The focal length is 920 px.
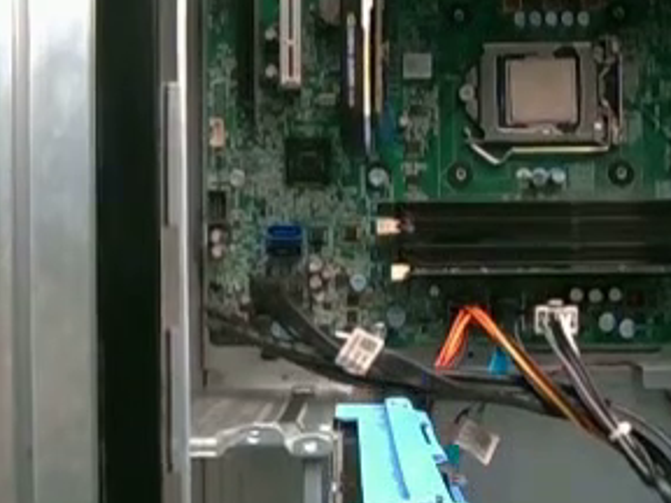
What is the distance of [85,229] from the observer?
1.491 feet

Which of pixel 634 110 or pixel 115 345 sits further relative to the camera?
pixel 634 110

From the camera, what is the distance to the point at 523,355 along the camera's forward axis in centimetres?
38.1

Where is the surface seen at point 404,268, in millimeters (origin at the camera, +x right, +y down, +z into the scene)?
(31, 8, 410)

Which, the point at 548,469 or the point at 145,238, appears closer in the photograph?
the point at 145,238

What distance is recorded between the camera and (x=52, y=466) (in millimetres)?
455

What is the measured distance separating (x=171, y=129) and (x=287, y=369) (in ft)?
0.61

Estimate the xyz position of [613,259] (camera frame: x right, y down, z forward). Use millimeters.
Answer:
(127, 4, 418)

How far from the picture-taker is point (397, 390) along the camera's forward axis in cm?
37.3

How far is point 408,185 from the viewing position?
1.417 ft

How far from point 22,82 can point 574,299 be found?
28.7 centimetres

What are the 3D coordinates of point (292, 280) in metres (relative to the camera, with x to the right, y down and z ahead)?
(-0.020, 0.014, 0.432)

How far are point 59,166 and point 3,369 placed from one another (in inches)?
4.09

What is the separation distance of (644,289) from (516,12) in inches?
5.59

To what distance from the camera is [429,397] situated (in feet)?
1.24

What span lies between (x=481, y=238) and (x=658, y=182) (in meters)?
0.09

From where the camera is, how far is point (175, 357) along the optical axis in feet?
0.93

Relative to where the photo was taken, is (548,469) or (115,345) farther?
(548,469)

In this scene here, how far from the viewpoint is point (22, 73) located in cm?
45.7

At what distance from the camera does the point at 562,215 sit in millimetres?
423

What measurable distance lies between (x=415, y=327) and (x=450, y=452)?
0.208 ft
